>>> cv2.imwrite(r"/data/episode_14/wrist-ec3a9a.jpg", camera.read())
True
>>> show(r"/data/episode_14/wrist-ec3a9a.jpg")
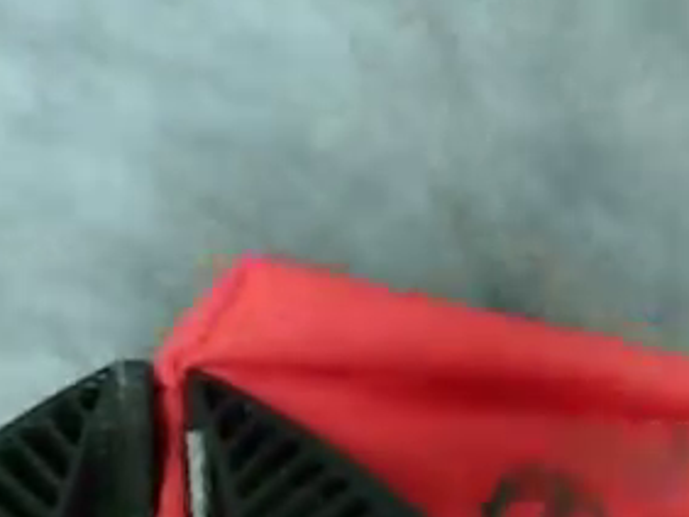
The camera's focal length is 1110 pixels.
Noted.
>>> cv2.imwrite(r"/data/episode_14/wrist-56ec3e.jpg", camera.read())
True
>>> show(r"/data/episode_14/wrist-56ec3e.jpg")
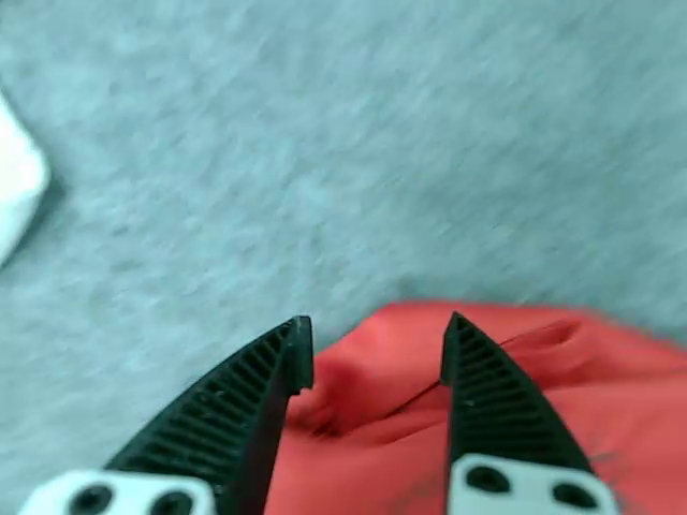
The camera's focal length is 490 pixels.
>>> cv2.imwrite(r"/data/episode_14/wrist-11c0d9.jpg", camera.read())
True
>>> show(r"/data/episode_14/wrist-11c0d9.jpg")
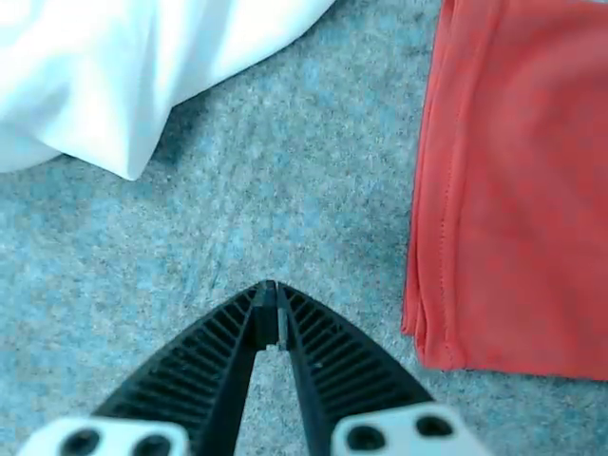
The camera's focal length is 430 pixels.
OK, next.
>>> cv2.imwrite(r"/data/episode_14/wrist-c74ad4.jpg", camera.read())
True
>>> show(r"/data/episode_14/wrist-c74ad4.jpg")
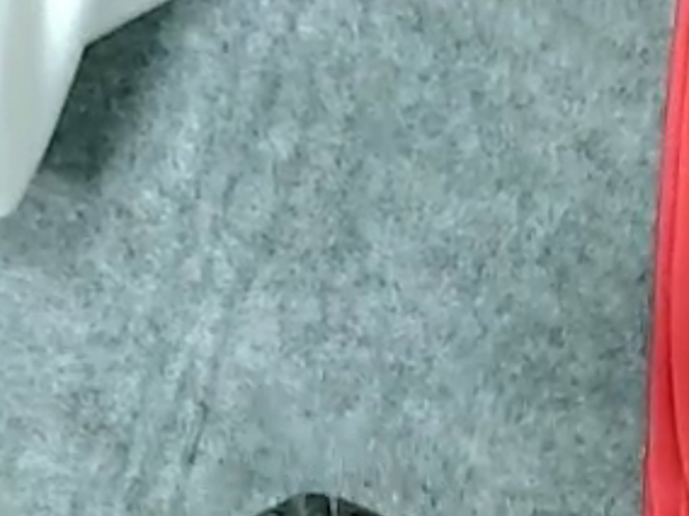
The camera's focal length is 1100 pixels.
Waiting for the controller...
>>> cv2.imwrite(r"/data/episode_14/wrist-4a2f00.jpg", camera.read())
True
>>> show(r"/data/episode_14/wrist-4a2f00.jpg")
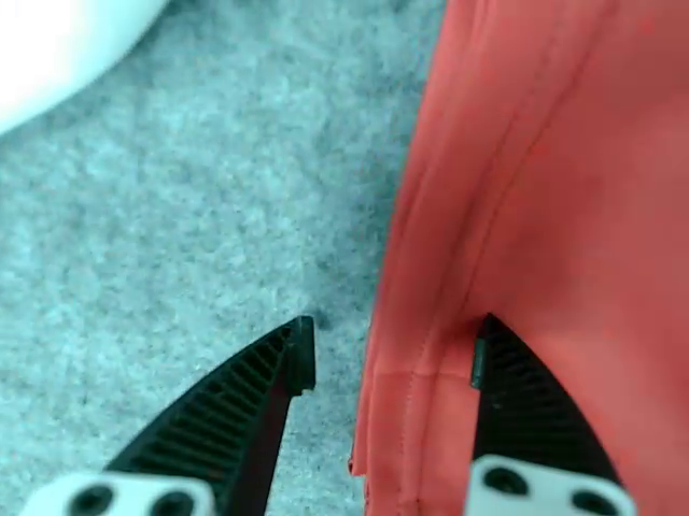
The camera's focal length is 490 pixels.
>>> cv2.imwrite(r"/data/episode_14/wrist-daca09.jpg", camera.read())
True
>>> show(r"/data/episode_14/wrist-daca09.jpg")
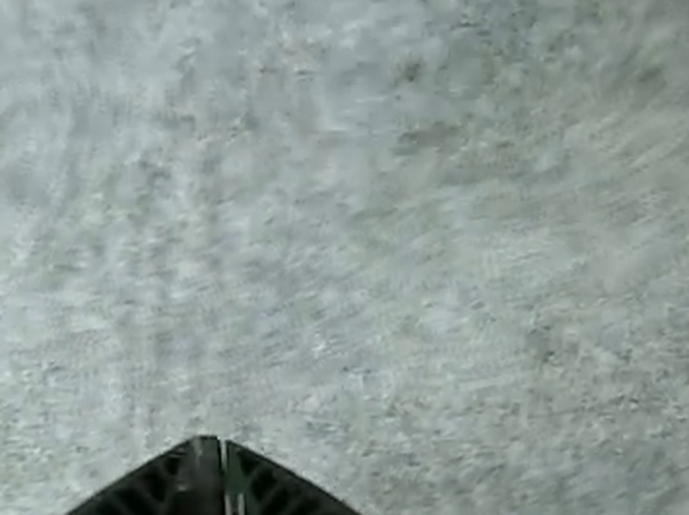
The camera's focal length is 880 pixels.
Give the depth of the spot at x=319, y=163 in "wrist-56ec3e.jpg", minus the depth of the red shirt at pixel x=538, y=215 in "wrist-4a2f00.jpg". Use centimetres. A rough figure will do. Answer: 9 centimetres
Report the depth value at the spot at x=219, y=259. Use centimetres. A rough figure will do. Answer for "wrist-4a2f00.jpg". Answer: 12 centimetres
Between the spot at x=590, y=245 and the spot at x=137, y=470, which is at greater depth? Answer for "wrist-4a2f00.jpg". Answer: the spot at x=590, y=245
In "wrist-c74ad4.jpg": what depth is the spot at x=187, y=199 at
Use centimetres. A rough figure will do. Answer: 21 centimetres
